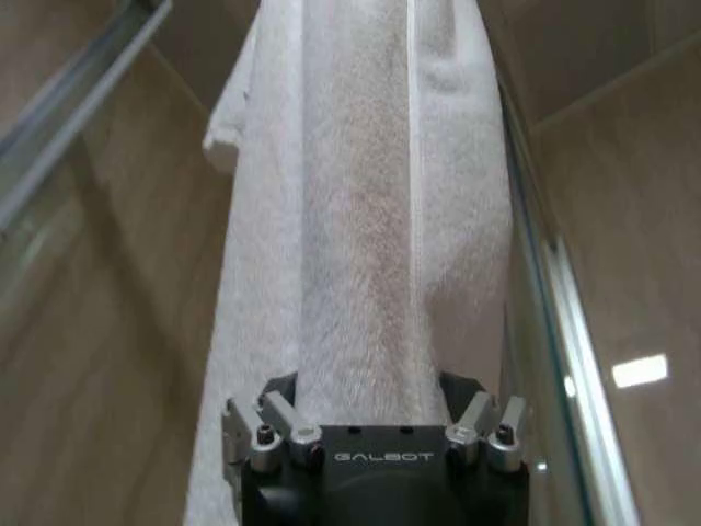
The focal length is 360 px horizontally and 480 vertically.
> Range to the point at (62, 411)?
Somewhere near 71.9 centimeters.
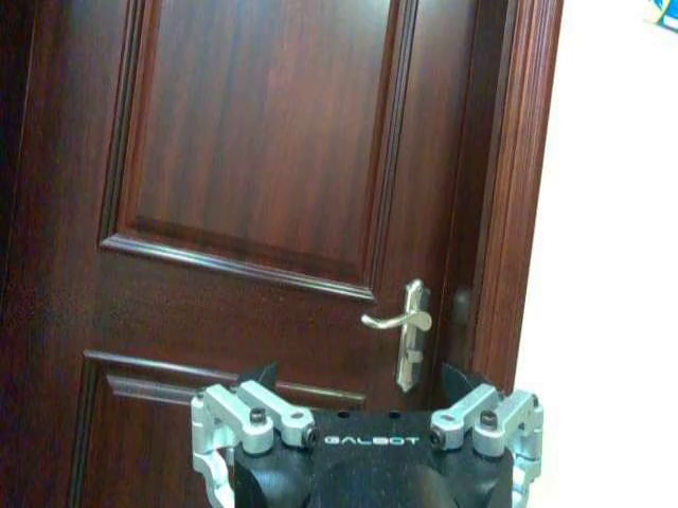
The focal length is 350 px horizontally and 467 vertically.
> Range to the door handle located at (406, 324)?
Somewhere near 56.4 centimeters.
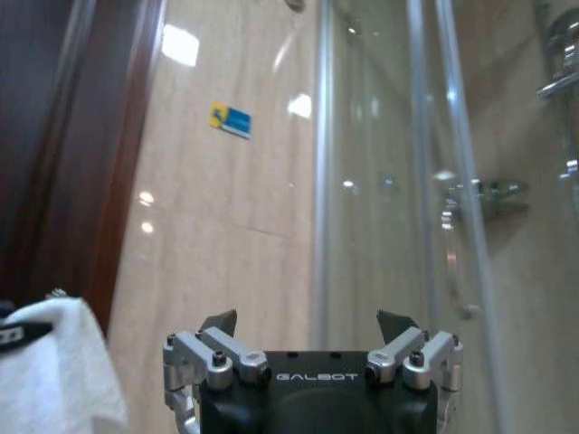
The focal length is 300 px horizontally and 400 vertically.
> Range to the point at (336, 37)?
Somewhere near 108.6 centimeters.
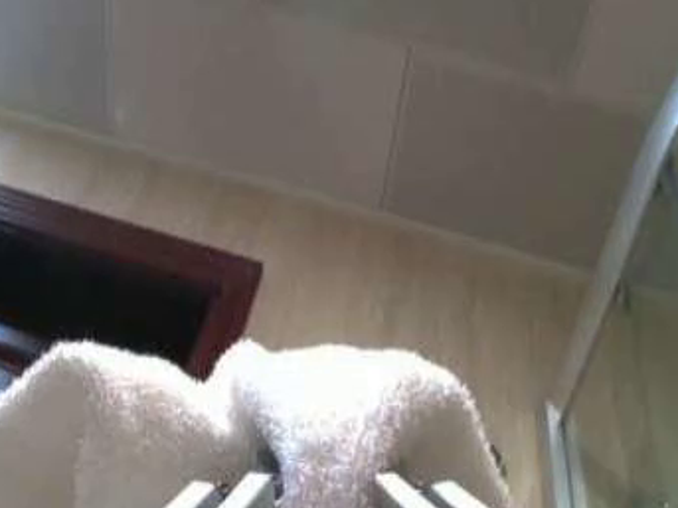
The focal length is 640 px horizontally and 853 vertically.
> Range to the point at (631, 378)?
Somewhere near 92.6 centimeters.
